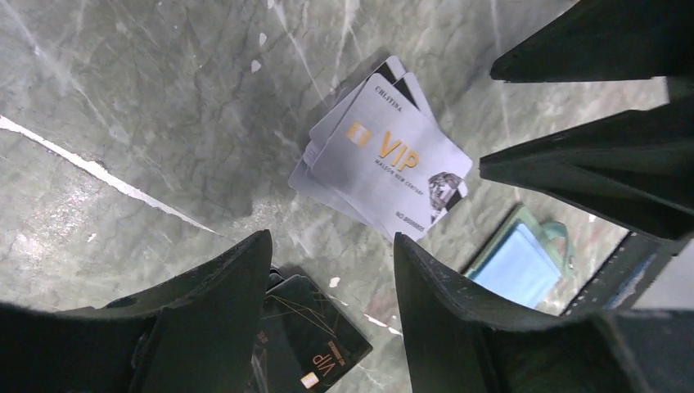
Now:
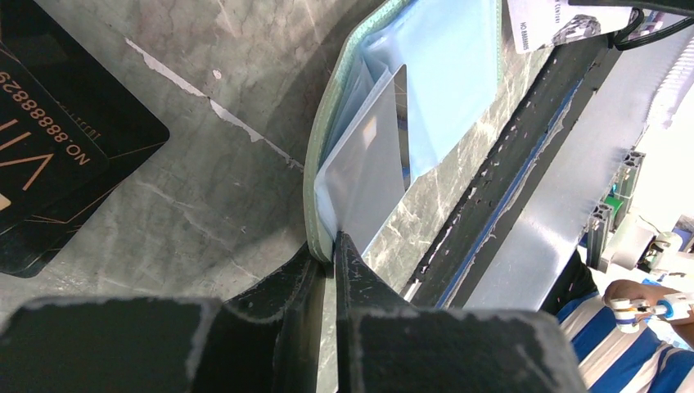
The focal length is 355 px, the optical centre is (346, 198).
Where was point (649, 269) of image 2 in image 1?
out of view
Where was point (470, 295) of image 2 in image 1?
out of view
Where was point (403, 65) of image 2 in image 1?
hidden
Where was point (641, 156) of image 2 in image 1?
out of view
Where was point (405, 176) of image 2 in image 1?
hidden
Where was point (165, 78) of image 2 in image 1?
[374, 323]
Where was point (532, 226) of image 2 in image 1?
hidden
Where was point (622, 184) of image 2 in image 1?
out of view
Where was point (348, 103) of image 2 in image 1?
hidden
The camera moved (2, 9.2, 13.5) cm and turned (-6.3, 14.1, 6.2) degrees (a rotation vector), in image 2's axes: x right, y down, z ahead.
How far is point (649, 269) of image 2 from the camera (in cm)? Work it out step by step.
Same point in image 1: out of view, so can't triangulate
Depth ≈ 85.8 cm
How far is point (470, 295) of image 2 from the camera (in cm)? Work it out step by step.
Same point in image 1: out of view, so can't triangulate
Depth ≈ 35.3 cm
